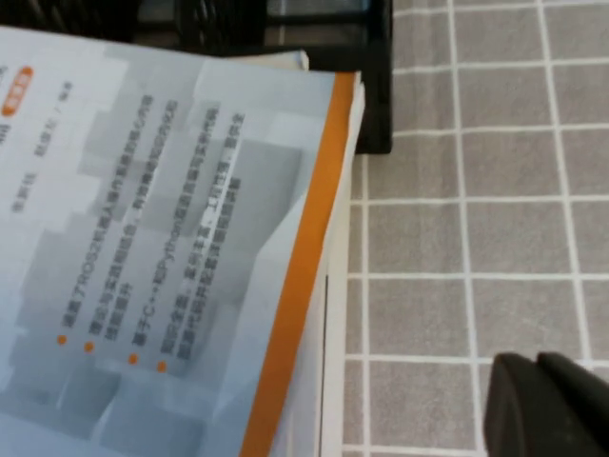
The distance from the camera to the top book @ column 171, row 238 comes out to 181 mm.
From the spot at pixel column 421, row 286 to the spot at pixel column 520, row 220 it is 60 mm.
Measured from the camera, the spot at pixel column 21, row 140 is 201 mm away.
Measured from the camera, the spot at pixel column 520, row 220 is 291 mm away.
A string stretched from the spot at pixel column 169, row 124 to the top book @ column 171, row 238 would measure 40 mm.
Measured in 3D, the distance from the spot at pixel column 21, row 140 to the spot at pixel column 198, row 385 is 107 mm.
